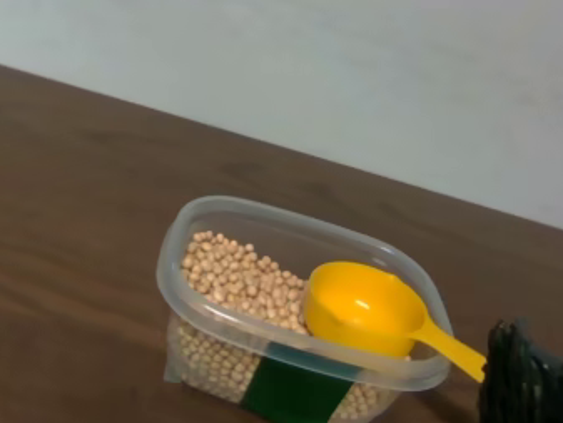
**Question:** How far is the bright yellow measuring spoon seen at (365, 310) from the end effector fingertips?
**Answer:** 22.3 centimeters

